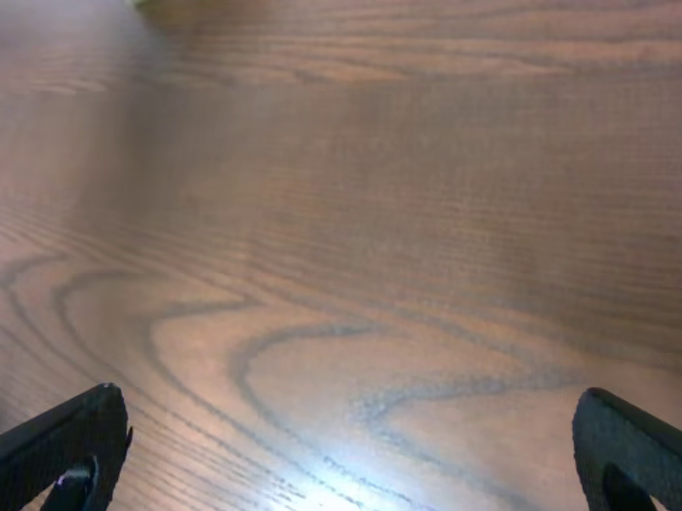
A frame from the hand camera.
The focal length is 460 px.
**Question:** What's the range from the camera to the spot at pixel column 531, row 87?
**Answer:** approximately 11.0 in

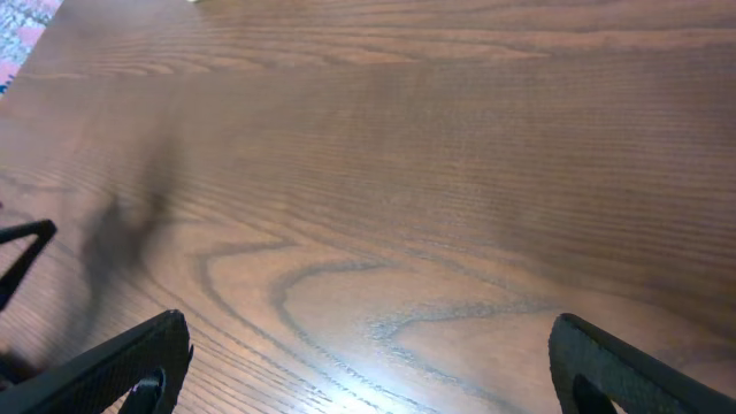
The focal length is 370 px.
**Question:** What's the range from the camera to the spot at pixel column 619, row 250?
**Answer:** approximately 8.4 in

